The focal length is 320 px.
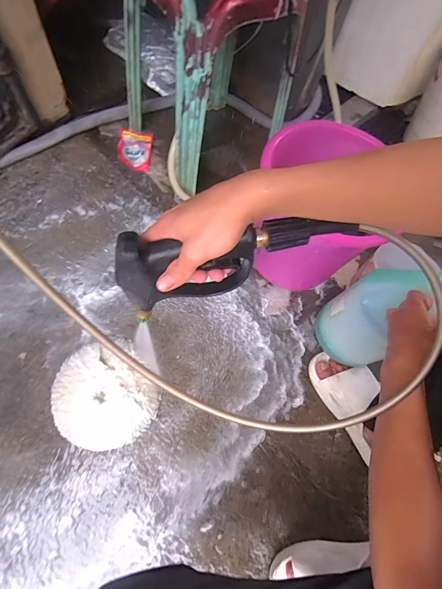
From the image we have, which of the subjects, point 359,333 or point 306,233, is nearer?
point 306,233

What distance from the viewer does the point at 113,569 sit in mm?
581

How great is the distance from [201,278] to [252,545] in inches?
22.06

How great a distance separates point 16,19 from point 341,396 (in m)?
1.089

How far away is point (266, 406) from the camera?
2.268ft

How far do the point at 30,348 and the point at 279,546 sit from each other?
2.149 feet

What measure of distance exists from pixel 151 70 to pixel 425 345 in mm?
1103

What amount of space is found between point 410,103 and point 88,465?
1.385 metres

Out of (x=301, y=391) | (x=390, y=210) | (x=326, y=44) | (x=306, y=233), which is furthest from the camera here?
(x=326, y=44)

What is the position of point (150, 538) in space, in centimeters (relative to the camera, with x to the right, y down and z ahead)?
(-13.2, 45.4, 59.8)

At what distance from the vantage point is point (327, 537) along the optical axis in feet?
2.027

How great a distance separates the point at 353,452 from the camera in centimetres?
67.5

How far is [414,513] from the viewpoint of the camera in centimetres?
27.3

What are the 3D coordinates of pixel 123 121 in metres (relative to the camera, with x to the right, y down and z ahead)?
(-0.289, -0.510, 0.947)

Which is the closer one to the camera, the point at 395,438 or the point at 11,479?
the point at 395,438

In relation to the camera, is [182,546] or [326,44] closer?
[182,546]

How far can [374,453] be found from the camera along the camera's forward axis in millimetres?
330

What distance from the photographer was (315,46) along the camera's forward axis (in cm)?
82.5

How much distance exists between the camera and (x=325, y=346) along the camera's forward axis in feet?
2.168

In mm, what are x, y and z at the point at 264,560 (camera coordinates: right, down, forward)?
(82, 496, 598)

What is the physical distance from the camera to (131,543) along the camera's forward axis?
59.6 cm

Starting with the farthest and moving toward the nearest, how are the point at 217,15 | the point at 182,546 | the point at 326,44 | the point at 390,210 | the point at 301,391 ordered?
the point at 326,44, the point at 301,391, the point at 182,546, the point at 217,15, the point at 390,210

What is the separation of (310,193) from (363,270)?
0.527 metres
